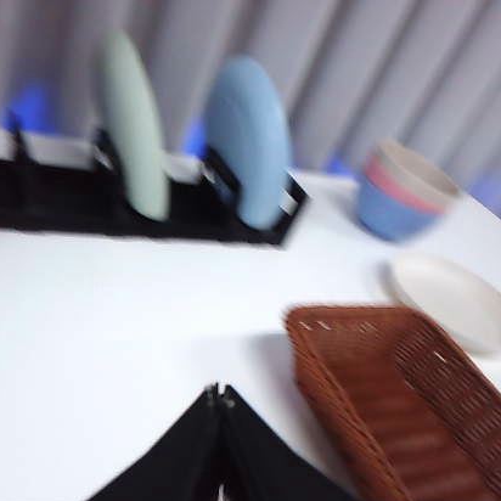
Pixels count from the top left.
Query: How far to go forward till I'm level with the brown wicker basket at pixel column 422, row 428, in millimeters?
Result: About 322 mm.
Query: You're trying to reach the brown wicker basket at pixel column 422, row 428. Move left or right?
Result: Right!
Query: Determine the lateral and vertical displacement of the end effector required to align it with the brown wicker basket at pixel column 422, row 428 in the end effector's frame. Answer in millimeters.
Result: Right by 188 mm, down by 226 mm.
